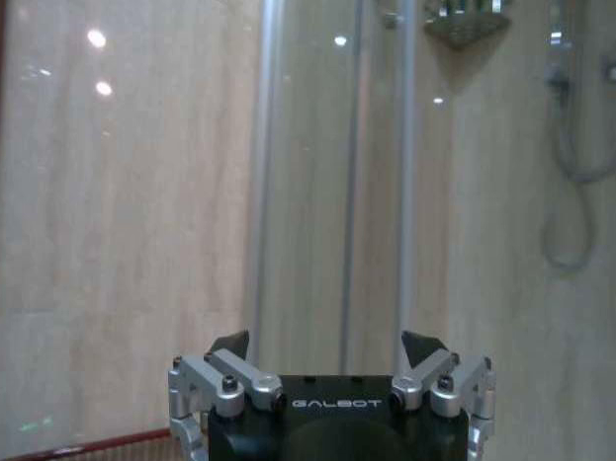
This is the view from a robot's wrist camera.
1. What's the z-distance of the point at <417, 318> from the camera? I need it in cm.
Looking through the camera, the point at <417, 318> is about 123.0 centimeters away.
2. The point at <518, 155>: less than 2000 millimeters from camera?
yes
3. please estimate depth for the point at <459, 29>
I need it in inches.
The point at <459, 29> has a depth from the camera of 51.1 inches.
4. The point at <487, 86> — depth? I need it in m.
Along the camera's viewing axis, the point at <487, 86> is 1.266 meters out.
